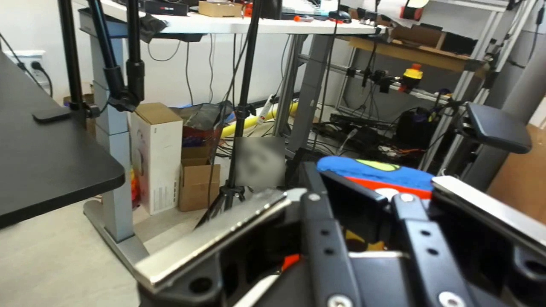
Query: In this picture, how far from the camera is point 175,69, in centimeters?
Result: roughly 180.0 cm
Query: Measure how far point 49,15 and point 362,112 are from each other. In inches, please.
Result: roughly 75.3 in
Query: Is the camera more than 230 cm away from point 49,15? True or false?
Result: false
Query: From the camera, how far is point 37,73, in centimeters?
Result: roughly 143.9 cm
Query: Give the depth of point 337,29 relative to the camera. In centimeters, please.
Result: roughly 133.7 cm
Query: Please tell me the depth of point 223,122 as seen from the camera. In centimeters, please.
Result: roughly 170.6 cm
